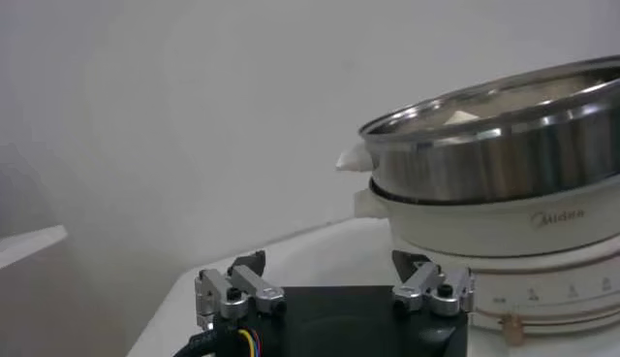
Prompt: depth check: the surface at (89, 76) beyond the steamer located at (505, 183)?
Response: yes

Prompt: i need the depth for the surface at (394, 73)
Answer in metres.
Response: 0.666 m

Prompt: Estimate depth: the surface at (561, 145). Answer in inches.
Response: 9.3 in

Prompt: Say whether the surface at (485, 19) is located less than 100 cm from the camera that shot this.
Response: yes

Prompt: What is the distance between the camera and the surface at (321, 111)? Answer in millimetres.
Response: 678 mm

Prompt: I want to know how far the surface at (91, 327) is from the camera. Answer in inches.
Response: 30.5 in

